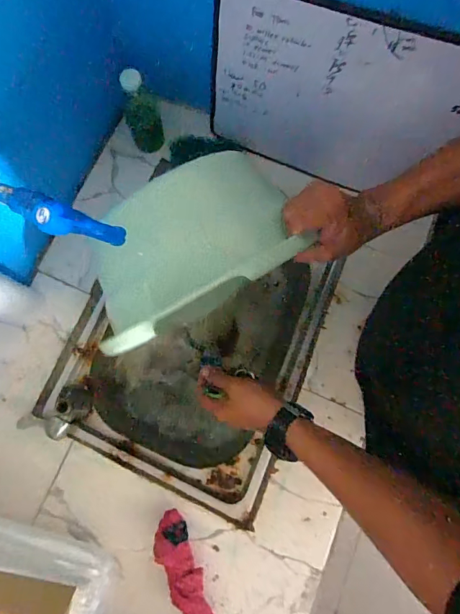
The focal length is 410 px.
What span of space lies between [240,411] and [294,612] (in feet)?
0.936

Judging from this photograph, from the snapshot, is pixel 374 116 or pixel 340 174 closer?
pixel 374 116

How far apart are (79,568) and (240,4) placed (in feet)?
2.413

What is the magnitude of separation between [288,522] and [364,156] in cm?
55.1

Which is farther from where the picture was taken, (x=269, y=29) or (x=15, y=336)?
(x=15, y=336)

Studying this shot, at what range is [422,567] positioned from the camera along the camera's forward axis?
0.400 meters

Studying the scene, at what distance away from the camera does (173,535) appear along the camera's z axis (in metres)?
0.596

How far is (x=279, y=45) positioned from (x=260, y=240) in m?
0.273

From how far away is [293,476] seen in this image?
638mm

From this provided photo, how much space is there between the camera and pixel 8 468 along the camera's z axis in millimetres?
609

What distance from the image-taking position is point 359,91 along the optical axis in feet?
1.701

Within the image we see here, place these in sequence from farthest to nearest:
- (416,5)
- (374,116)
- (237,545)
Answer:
(237,545) > (374,116) > (416,5)

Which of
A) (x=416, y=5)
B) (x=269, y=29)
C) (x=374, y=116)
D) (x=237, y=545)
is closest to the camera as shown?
(x=416, y=5)

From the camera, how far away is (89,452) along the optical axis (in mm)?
641

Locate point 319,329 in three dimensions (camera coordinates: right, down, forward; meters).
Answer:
(0.141, 0.031, 0.679)

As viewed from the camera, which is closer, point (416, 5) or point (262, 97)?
point (416, 5)

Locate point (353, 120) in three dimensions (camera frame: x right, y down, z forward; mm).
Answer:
(174, -269, 569)

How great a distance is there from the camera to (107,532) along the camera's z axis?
62.6 centimetres

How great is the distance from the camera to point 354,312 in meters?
0.677

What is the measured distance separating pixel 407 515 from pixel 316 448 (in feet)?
0.339

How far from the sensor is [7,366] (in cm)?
65.4

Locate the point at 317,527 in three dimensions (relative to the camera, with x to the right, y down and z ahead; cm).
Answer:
(11.8, 30.4, 62.6)

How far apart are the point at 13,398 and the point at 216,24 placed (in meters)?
0.617
